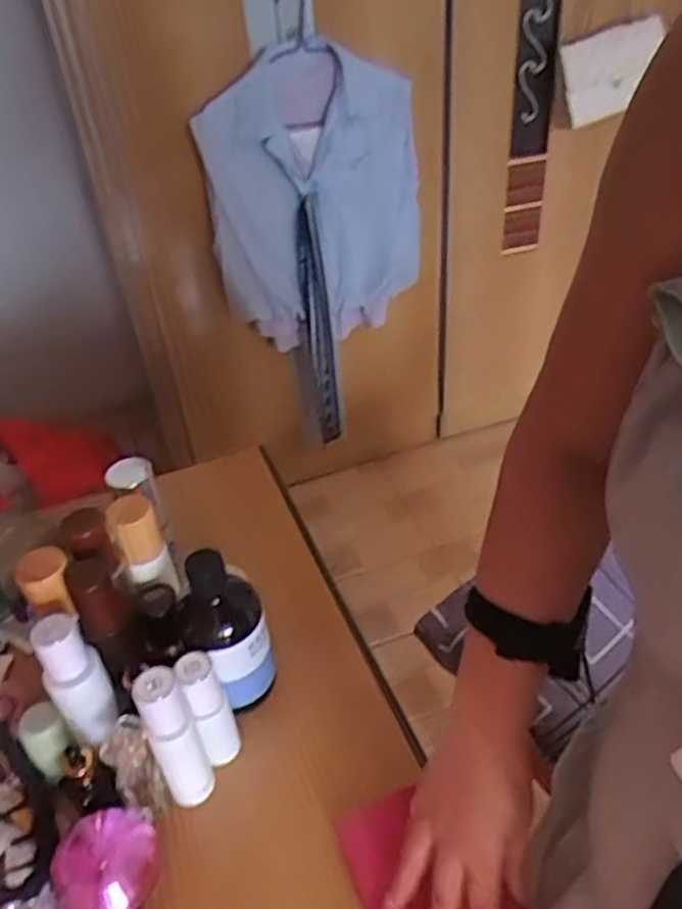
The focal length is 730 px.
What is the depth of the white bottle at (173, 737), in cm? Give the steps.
Edge pixels: (148, 668), (200, 805)
Physical size ~ 11.0 cm
Size in the image = sqrt((200 - 148)**2 + (805 - 668)**2) = 147 px
Distance from the camera = focal length * physical size / size in the image = 730 * 11.0 / 147 = 54.6 cm
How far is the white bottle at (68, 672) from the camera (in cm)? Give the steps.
Edge pixels: (45, 617), (106, 740)
Physical size ~ 10.5 cm
Size in the image = sqrt((106 - 45)**2 + (740 - 617)**2) = 137 px
Distance from the camera = focal length * physical size / size in the image = 730 * 10.5 / 137 = 55.9 cm
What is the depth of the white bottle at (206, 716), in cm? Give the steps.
Edge pixels: (187, 653), (231, 762)
Physical size ~ 9.4 cm
Size in the image = sqrt((231 - 187)**2 + (762 - 653)**2) = 118 px
Distance from the camera = focal length * physical size / size in the image = 730 * 9.4 / 118 = 58.2 cm
